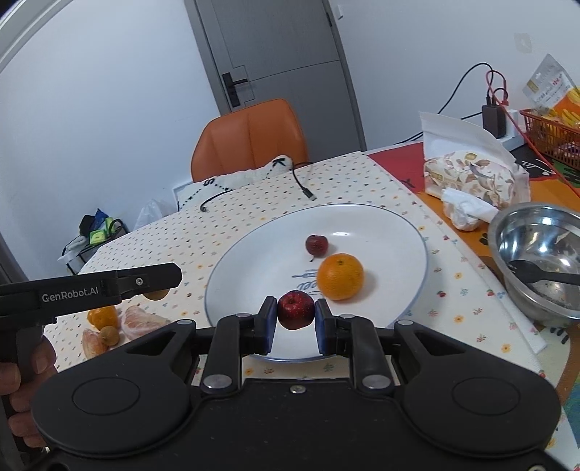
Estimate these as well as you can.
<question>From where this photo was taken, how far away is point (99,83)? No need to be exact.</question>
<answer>125 cm</answer>
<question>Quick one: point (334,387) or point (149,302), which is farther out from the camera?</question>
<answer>point (149,302)</answer>
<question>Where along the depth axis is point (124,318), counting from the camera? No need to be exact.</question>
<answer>28 cm</answer>
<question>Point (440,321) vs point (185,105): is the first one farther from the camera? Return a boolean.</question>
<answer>false</answer>
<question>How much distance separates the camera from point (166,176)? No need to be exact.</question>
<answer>170 cm</answer>
